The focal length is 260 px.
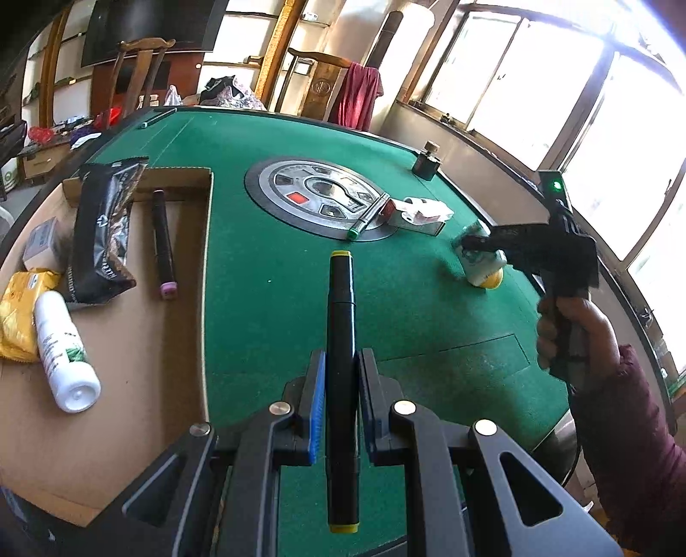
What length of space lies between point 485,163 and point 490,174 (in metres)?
0.08

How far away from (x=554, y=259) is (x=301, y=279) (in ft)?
0.78

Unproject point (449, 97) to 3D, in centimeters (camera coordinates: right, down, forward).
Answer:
(79.0, -141.0, 143.9)

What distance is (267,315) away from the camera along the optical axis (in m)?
0.19

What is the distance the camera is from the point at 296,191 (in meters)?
0.33

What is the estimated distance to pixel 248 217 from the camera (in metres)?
0.26

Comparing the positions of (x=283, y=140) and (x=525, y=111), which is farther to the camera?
(x=525, y=111)

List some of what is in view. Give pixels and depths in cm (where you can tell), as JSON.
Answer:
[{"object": "yellow packet", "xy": [17, 313]}, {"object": "cardboard box", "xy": [142, 386], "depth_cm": 11.8}, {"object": "black packet", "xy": [105, 232]}, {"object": "purple-capped marker", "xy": [163, 244], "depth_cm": 17.9}, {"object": "white bottle", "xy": [64, 351]}, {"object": "pack", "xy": [480, 262], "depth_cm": 29.8}]

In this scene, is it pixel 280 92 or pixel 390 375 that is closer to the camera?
pixel 390 375

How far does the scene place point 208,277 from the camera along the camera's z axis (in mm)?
195

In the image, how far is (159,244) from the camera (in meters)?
0.18

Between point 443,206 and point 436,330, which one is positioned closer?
point 436,330

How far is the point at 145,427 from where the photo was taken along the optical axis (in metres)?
0.10

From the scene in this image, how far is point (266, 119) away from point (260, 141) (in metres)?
0.19

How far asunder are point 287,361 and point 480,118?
5.975ft

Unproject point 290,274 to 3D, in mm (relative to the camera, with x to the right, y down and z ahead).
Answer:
(-46, -12, 229)

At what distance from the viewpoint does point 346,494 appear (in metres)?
0.08

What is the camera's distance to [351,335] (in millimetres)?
120
